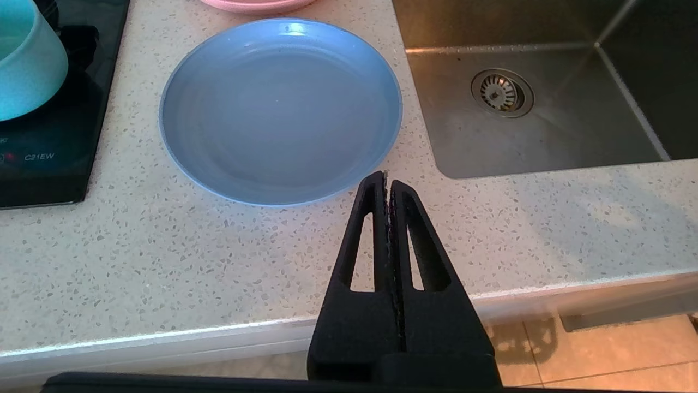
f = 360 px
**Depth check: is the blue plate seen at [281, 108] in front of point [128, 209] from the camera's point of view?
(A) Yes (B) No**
B

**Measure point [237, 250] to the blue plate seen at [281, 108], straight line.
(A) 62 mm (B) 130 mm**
B

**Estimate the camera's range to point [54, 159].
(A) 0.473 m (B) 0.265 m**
B

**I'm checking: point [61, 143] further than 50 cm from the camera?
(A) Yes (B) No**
B

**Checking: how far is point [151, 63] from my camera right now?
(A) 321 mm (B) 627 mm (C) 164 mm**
A

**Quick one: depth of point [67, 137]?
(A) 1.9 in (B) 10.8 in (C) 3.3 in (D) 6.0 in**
B

